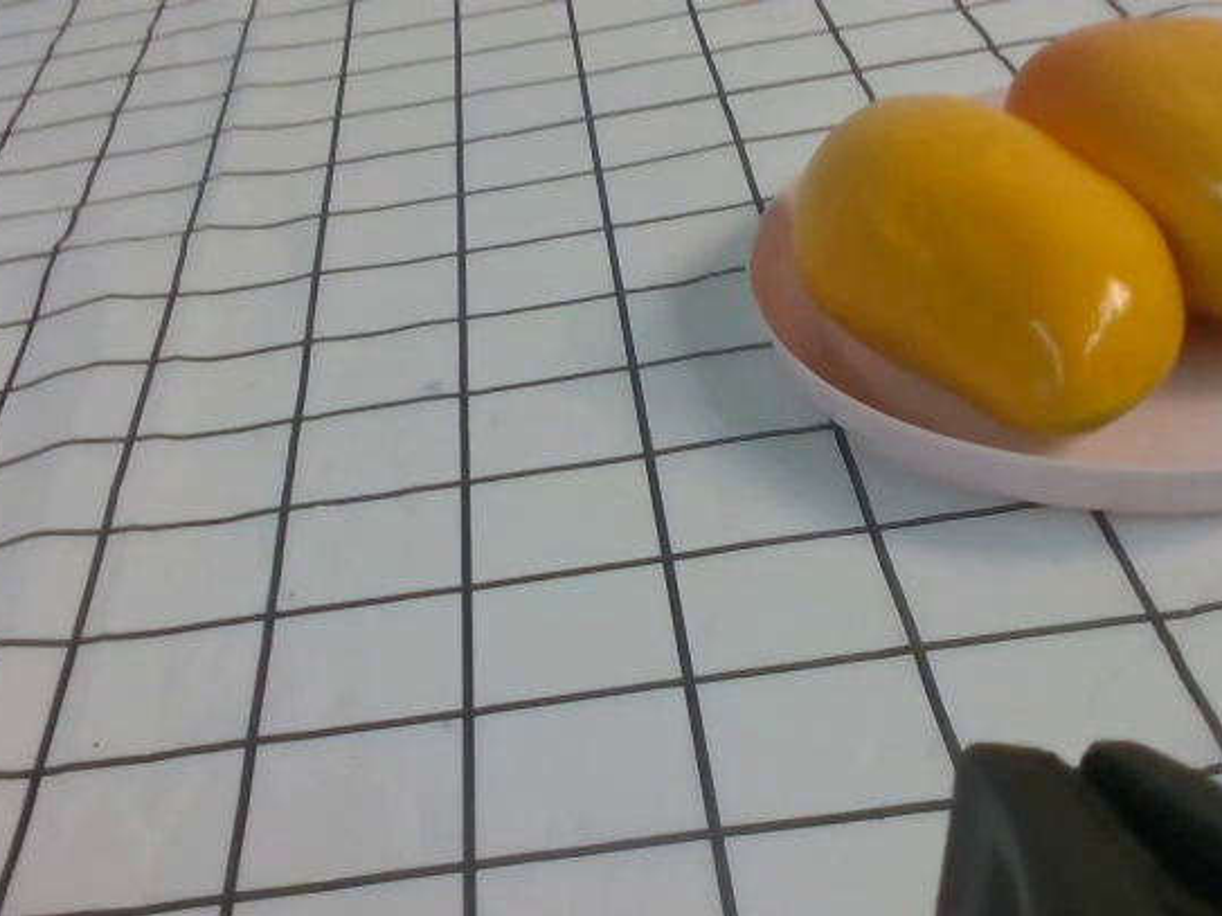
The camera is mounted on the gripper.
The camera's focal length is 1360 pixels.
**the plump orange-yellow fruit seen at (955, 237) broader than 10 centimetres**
no

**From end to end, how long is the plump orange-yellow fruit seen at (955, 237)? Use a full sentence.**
Tip to tip, the plump orange-yellow fruit seen at (955, 237) measures about 10.0 centimetres.

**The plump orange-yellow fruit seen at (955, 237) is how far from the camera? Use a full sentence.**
Looking through the camera, the plump orange-yellow fruit seen at (955, 237) is about 30.2 centimetres away.

